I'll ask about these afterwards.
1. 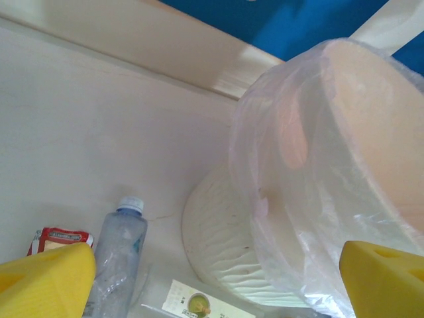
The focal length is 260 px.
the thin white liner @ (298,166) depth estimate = 19 cm.
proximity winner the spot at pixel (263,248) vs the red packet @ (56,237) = The spot at pixel (263,248).
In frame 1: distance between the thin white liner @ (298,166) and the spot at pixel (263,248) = 8 cm.
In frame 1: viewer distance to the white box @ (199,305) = 30 cm.
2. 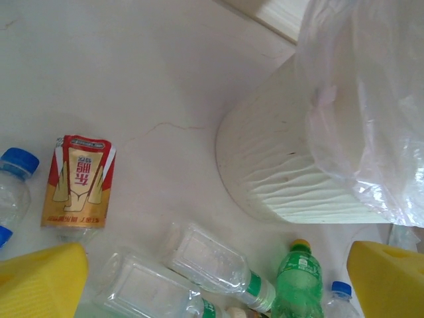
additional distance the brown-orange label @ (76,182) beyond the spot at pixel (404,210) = 3 cm.
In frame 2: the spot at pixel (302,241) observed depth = 42 cm.
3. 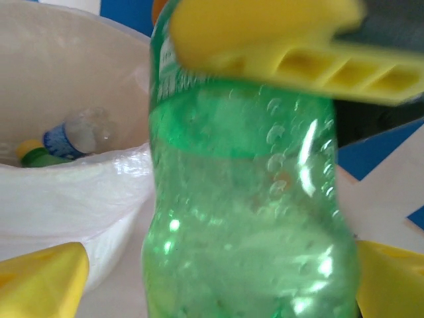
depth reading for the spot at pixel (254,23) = 5 cm.
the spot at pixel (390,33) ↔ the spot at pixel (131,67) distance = 33 cm.
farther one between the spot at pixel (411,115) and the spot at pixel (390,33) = The spot at pixel (411,115).
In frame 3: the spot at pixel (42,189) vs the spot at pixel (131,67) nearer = The spot at pixel (42,189).
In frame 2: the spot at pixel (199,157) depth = 39 cm.
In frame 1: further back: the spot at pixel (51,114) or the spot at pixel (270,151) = The spot at pixel (51,114).
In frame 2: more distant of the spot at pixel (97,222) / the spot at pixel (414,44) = The spot at pixel (97,222).
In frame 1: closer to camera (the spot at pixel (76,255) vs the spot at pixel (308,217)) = The spot at pixel (76,255).
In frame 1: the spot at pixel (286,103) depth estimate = 20 cm.
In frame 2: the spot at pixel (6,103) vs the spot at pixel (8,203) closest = The spot at pixel (8,203).
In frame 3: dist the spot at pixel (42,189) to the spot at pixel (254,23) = 16 cm.
